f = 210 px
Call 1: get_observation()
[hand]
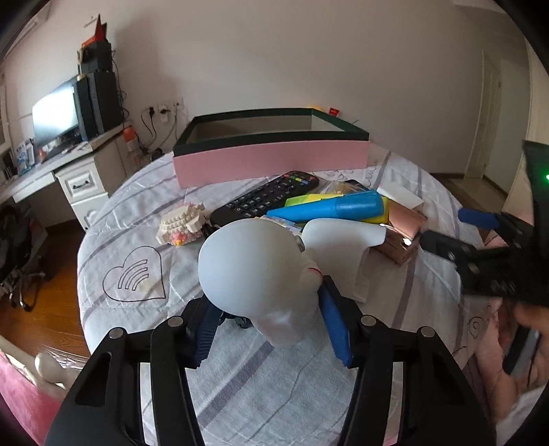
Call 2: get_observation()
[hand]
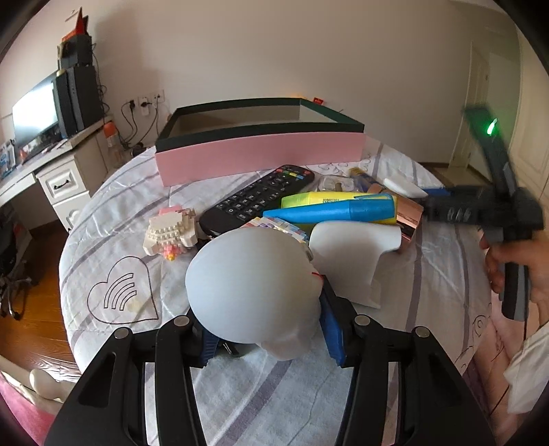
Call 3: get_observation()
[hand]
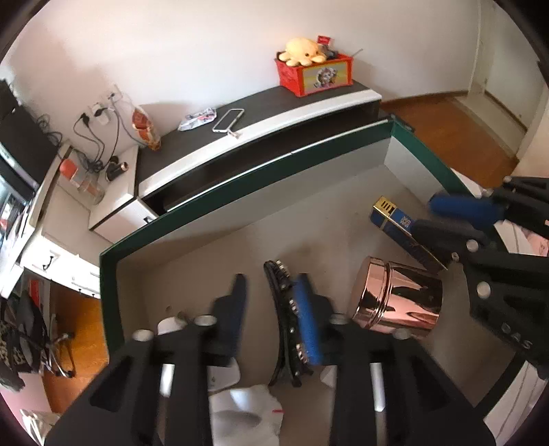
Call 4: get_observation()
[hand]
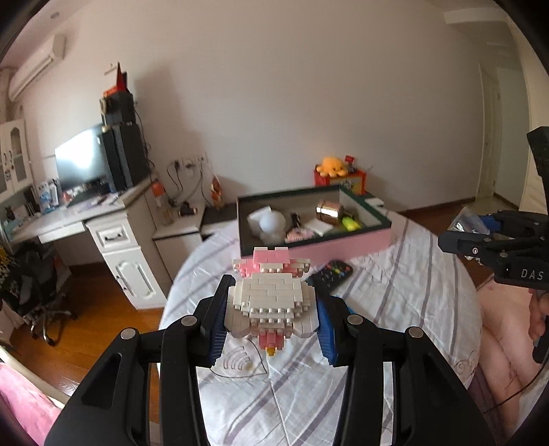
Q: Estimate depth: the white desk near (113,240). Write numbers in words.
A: Eighty-eight centimetres
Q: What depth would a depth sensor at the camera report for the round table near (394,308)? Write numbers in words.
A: Twenty-five centimetres
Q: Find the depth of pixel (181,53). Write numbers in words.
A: Ninety-four centimetres
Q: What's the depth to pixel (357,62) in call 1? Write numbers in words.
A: One hundred eight centimetres
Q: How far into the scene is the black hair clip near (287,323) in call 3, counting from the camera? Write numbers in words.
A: Thirteen centimetres
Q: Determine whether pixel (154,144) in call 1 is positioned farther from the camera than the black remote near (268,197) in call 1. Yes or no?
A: Yes
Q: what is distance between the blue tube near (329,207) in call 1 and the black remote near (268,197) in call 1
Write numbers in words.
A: Nine centimetres
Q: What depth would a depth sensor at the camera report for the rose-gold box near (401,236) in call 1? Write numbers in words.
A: Fourteen centimetres
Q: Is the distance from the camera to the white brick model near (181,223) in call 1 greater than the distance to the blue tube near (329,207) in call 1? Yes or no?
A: Yes
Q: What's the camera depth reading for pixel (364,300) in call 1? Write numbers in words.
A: Thirteen centimetres
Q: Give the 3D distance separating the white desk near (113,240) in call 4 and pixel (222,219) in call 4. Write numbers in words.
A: Sixty-six centimetres
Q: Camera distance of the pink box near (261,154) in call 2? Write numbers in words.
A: Twenty-four centimetres
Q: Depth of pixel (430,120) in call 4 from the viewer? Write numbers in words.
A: One hundred forty centimetres
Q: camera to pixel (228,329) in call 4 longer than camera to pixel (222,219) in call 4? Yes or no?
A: No
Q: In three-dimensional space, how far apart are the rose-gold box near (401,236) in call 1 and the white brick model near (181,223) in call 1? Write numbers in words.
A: Eighteen centimetres
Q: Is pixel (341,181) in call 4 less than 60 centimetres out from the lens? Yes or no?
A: No
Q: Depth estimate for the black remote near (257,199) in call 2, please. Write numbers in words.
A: Nineteen centimetres
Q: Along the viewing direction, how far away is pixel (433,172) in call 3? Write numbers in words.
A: Thirteen centimetres
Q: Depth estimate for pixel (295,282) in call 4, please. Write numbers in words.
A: Ten centimetres
